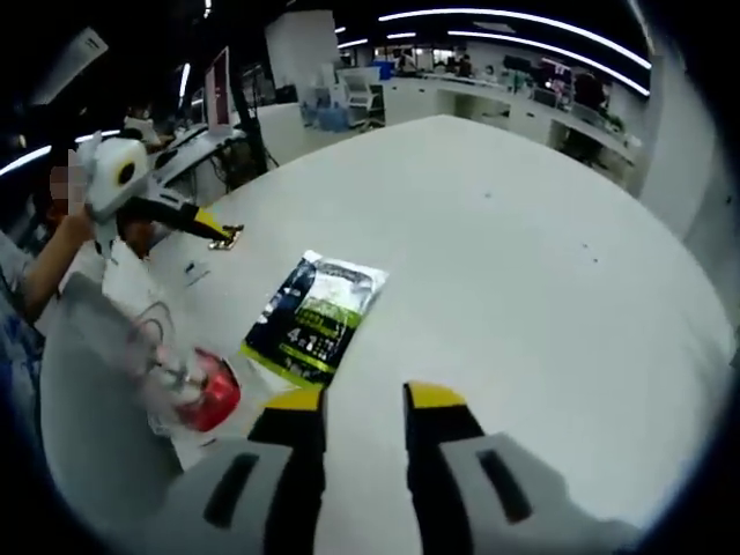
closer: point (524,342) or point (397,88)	point (524,342)
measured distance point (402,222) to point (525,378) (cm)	26
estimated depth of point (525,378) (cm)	18
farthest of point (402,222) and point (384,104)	point (384,104)
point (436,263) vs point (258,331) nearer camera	point (258,331)
